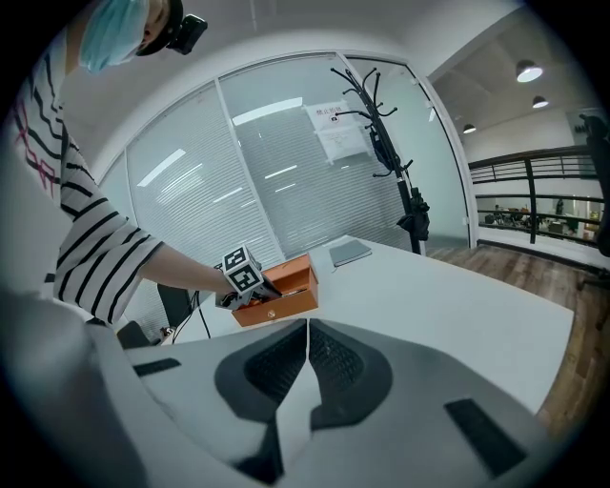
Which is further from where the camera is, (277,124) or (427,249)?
(427,249)

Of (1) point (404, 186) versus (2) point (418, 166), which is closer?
(1) point (404, 186)

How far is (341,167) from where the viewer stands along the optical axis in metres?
0.896

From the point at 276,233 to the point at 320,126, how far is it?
2.645ft

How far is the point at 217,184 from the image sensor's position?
830 millimetres

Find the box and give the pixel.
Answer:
[287, 291]

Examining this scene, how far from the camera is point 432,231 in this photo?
45.62 inches

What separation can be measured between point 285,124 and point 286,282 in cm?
102.3

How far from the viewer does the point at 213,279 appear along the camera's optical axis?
0.270m

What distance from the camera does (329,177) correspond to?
903mm

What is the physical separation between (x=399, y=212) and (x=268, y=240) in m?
1.007

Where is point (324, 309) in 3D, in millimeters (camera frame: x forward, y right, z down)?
(323, 43, 148)

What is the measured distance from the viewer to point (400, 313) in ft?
0.713

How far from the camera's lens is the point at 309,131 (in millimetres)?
830

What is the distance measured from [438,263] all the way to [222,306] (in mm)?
556

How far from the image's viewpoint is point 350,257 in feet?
1.719

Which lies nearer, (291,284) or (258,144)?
(291,284)

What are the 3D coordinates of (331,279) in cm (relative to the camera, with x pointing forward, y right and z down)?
(44.9, 7.9, 10.6)
